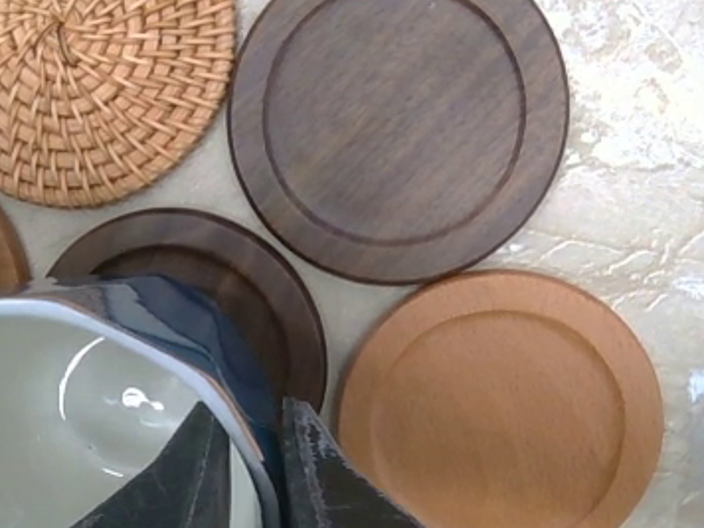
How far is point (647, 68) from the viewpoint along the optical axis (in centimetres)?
21.7

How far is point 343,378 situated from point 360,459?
0.02 m

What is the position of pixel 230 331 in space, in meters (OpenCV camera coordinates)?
(-0.033, 0.018, 0.206)

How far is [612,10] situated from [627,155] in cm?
3.7

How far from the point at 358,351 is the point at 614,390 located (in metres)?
0.07

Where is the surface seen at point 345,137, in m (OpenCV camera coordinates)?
(-0.002, -0.034, 0.214)

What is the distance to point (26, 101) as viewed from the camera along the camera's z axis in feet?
0.70

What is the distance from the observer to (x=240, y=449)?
126 millimetres

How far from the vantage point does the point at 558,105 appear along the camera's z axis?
21.2cm

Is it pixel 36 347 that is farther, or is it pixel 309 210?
pixel 309 210

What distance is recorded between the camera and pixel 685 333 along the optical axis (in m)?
0.22

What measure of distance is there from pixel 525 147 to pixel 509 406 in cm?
7.1

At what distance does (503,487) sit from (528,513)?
1.1cm

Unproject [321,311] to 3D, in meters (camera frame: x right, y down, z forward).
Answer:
(-0.009, 0.014, 0.224)

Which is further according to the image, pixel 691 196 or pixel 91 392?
pixel 691 196

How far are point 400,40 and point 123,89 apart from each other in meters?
0.08

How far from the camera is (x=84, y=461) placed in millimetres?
183

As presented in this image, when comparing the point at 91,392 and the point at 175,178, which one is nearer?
the point at 91,392

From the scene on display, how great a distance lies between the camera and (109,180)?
0.22 m

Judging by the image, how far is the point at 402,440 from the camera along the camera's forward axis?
224mm

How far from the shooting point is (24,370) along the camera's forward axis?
168 mm
